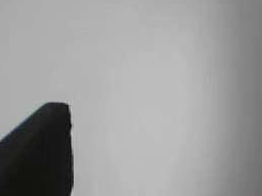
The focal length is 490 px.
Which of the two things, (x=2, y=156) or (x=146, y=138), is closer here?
(x=2, y=156)

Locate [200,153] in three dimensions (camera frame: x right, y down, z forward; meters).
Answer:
(0.049, 0.039, 0.354)

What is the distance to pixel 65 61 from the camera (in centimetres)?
35.0

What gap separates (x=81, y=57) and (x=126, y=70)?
32 millimetres

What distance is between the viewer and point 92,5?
336 mm

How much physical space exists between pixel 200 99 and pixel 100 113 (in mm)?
70

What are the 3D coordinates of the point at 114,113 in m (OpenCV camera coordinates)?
(-0.011, 0.011, 0.355)

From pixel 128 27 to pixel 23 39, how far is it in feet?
0.23

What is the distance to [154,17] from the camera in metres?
0.33

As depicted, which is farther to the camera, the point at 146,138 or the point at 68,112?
the point at 146,138

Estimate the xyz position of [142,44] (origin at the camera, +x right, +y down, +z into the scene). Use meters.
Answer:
(0.008, -0.036, 0.339)

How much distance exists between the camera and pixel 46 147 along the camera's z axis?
0.11 m

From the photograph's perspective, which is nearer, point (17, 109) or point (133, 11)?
point (133, 11)

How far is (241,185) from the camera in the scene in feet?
1.17

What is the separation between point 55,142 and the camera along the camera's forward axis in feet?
0.37

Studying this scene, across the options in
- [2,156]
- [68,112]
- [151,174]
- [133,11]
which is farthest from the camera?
[151,174]

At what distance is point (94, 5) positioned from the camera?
1.103 feet

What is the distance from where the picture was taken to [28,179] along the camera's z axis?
0.327ft

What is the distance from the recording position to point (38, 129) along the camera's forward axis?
0.11 m

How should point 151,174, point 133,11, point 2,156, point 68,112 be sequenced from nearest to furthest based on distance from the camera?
point 2,156 < point 68,112 < point 133,11 < point 151,174

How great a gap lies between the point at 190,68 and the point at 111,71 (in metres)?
0.06

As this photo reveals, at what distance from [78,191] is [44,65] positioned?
3.69 inches

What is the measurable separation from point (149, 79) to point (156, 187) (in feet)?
0.26
